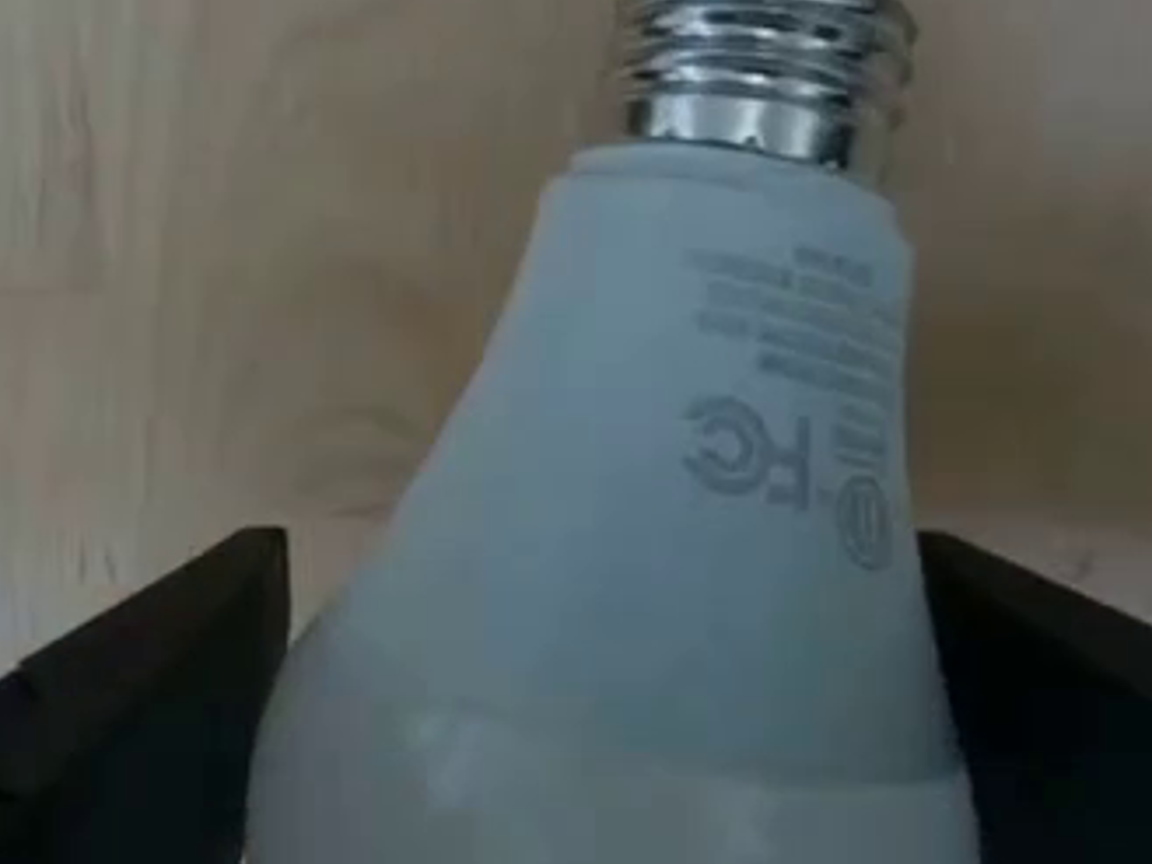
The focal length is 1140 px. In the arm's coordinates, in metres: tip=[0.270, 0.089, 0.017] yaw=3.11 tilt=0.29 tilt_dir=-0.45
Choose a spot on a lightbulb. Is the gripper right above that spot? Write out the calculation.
Lightbulb: pixel (660, 585)
Going straight down, the gripper lands at: (597, 579)
Gap right in the picture ~ 0.010 m
Gap up in the picture ~ 0.014 m
Picture right, in the arm's axes = (cos(yaw), sin(yaw)) = (cos(3.11), sin(3.11)) = (-1.000, 0.032)
Picture up, in the arm's axes = (-sin(yaw), cos(yaw)) = (-0.032, -1.000)
Move = gap right * picture right + gap up * picture up = 0.010 * (-1.000, 0.032) + 0.014 * (-0.032, -1.000) = (-0.010, -0.014) m
Target = tip + move = (0.270, 0.089) + (-0.010, -0.014) = (0.260, 0.075) m
Length of the move = sqrt((-0.010)**2 + (-0.014)**2) = 0.017 m
Lined up (within 0.02 m)? 0.017 < 0.02, so yes
